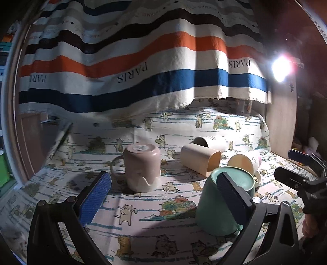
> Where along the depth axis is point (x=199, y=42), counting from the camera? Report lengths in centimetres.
35.8 cm
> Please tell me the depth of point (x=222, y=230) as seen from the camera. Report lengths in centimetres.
12.7 cm
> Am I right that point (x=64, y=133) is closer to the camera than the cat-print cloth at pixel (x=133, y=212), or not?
No
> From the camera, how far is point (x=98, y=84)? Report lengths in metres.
0.375 m
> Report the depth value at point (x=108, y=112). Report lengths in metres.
0.366 m
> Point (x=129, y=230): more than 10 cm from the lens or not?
Yes
